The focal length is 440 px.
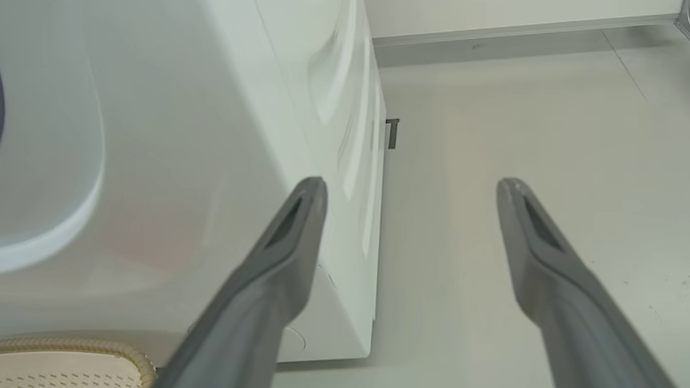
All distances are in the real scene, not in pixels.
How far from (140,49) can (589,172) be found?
1.924 feet

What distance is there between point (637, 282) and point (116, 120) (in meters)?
0.52

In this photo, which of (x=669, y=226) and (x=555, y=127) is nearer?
(x=669, y=226)

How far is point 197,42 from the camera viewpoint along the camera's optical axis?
201 millimetres

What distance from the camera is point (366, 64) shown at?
1.898 feet

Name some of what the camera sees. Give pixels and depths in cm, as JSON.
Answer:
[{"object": "washing machine", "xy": [226, 53], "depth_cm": 20.7}]

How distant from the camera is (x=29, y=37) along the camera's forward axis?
0.23 metres

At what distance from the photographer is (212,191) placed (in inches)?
10.93

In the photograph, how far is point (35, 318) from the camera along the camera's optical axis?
0.41 meters

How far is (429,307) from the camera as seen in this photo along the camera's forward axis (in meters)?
0.51

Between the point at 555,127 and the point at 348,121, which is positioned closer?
the point at 348,121

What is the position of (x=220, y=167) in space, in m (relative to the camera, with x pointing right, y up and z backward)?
(-0.071, 0.016, -0.262)

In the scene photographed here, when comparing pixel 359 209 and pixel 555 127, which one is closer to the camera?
pixel 359 209

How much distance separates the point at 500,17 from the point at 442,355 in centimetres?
58.9

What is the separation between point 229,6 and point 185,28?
0.93 inches

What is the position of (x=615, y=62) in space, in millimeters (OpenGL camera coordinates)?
(498, 240, -744)

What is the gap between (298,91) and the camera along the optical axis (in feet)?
0.95

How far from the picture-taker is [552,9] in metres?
0.72
